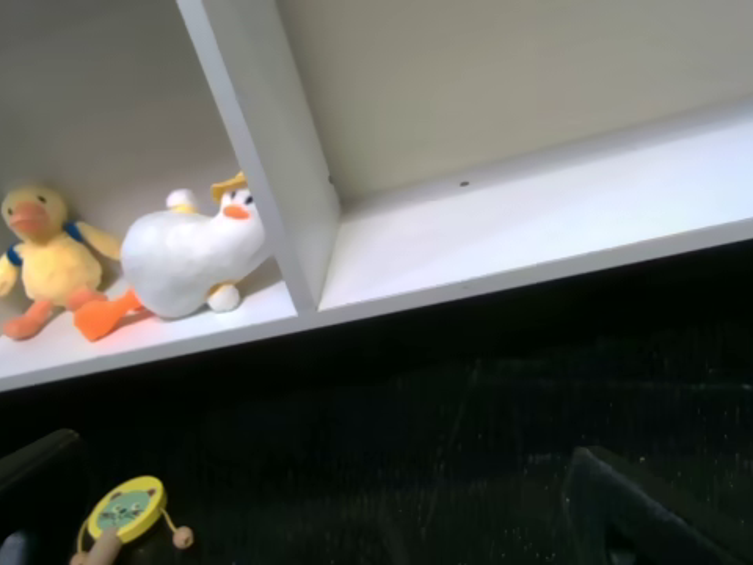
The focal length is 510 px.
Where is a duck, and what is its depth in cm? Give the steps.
Location: (55, 259)
Endpoints: (2, 257), (101, 274)
Size in the image = sqrt((101 - 2)^2 + (274 - 257)^2) = 100 px
True size: about 8.9 cm
Distance from the camera = focal length * true size / size in the image = 510 * 8.9 / 100 = 45.4 cm
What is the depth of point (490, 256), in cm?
33.6
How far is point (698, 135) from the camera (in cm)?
39.6
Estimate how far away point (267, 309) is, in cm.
36.2
